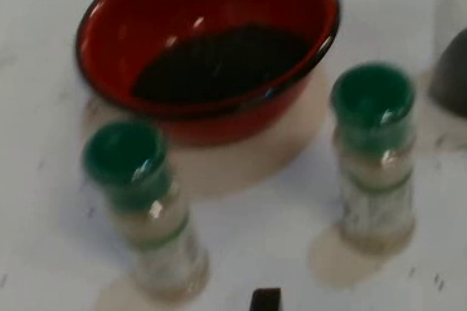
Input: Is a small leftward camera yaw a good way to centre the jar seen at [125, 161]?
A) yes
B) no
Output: A
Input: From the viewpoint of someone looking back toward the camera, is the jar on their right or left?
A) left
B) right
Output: B
